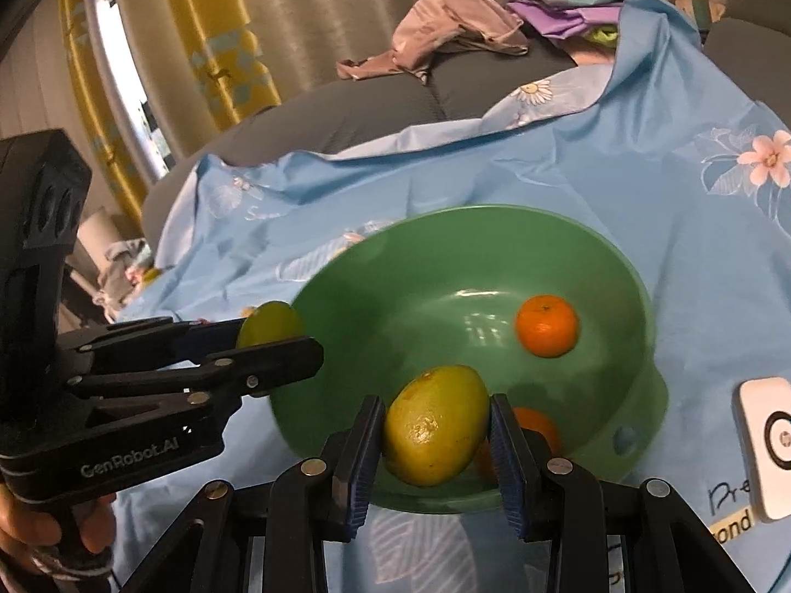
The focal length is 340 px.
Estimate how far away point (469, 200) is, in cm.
37.1
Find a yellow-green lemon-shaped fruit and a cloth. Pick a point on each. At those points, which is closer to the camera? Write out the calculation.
Yellow-green lemon-shaped fruit: pixel (436, 421), depth ≈ 10.0 cm
Cloth: pixel (430, 28), depth ≈ 44.1 cm
Comparison: 10.0 < 44.1
Closer to the camera: yellow-green lemon-shaped fruit
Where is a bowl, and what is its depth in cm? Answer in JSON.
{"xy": [433, 290], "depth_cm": 27.0}
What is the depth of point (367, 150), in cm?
53.6
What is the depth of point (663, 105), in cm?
38.8
